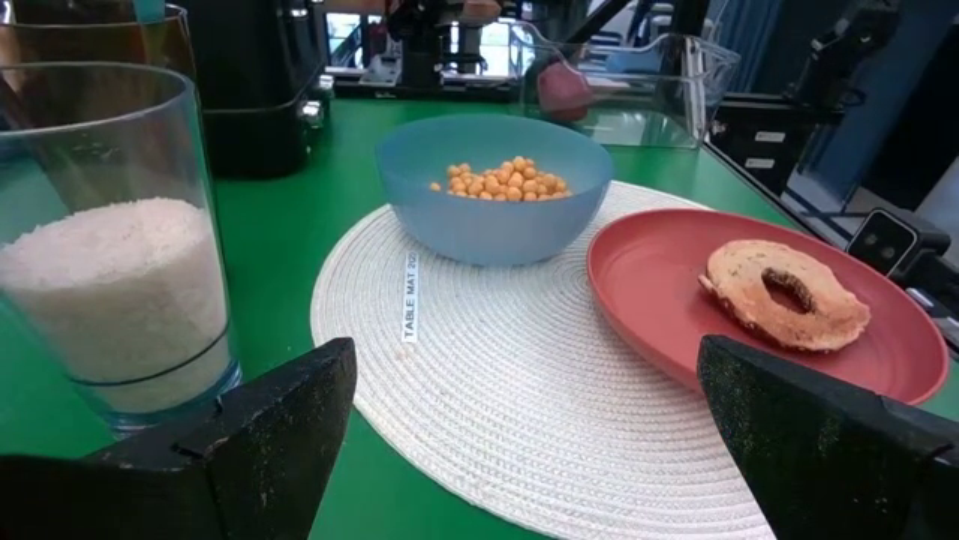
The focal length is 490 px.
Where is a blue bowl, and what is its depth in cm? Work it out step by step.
Location: (490, 233)
Edges: (385, 189), (606, 189)
Size in pixels = 606 − 385 = 221 px
Physical size ≈ 14.8 cm
Depth = focal length × physical size / size in pixels = 490 × 14.8 / 221 = 32.8 cm
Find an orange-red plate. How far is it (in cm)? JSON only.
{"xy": [654, 246], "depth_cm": 36.4}
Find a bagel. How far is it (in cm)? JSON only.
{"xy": [751, 264], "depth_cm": 32.4}
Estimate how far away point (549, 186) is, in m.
0.395
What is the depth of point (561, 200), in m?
0.297
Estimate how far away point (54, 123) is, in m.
0.194
